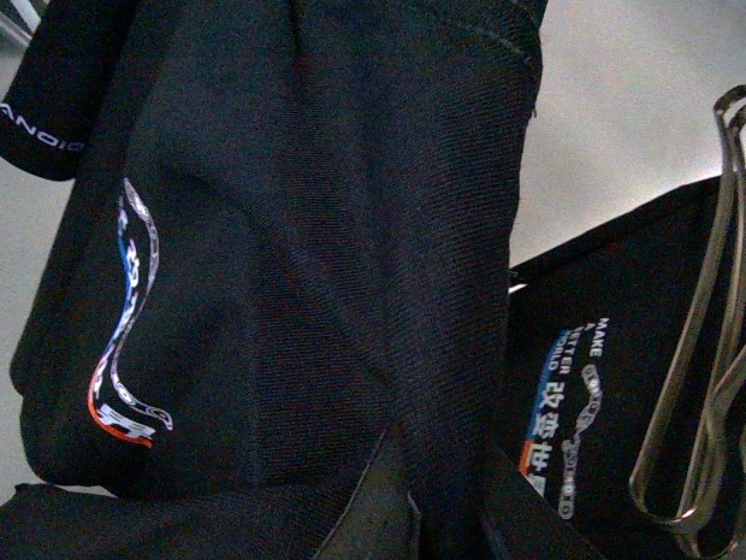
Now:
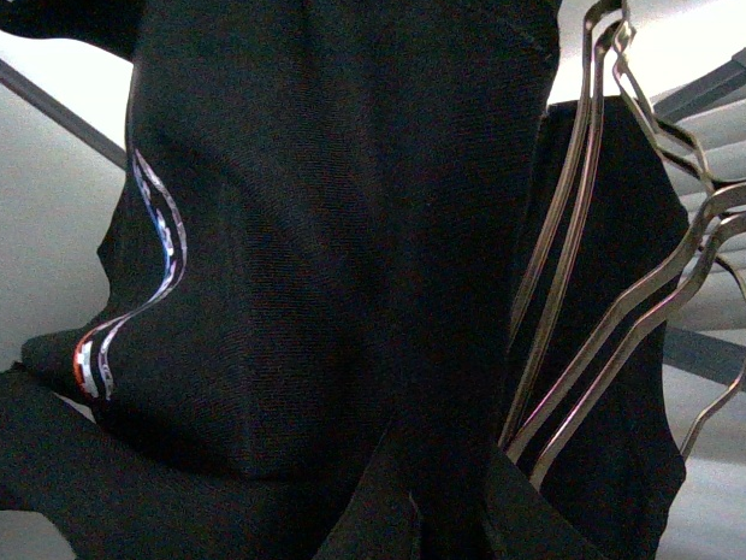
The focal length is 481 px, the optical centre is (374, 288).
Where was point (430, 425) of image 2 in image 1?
on the gripper
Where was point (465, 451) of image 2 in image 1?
on the gripper
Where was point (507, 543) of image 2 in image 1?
on the gripper
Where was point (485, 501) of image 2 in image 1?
on the gripper
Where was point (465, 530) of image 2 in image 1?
on the gripper
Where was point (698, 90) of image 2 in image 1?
out of view
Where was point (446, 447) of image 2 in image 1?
on the gripper
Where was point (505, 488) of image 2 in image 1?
on the gripper
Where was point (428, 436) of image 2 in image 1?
on the gripper
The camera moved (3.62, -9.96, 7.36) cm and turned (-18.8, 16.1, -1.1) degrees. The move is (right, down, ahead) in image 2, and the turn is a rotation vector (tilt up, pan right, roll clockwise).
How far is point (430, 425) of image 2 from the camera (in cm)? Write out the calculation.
Match in image 1: it moves with the camera, so can't triangulate
Depth by eye: about 7.2 cm
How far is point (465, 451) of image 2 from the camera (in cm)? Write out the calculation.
Match in image 1: it moves with the camera, so can't triangulate
Depth by eye: about 7.1 cm
